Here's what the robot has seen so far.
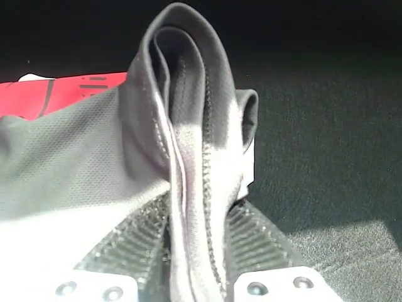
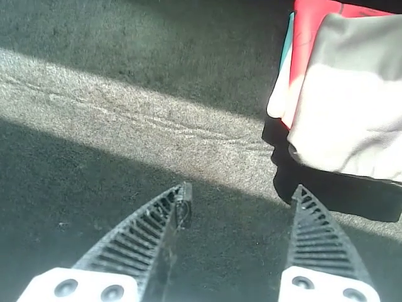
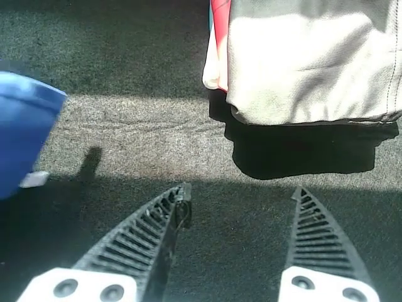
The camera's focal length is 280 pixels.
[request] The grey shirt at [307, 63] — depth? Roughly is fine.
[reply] around 0.23 m
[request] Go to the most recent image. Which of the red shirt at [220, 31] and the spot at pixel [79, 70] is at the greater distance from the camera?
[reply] the spot at pixel [79, 70]
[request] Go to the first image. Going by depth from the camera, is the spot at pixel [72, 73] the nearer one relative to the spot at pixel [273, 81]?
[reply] yes
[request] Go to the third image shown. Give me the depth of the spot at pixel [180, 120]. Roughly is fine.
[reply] around 0.30 m
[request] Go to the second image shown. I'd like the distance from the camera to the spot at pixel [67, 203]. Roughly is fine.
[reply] around 0.30 m
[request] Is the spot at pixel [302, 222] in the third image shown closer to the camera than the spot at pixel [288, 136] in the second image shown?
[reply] yes
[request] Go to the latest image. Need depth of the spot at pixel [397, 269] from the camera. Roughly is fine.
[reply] around 0.28 m
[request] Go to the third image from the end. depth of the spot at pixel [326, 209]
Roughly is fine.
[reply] around 0.28 m
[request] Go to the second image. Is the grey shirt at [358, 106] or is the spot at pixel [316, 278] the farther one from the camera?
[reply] the grey shirt at [358, 106]
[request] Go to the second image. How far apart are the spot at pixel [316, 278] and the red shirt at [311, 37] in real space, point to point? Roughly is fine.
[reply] around 0.25 m
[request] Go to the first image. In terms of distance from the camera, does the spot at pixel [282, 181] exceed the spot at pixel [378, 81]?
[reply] no
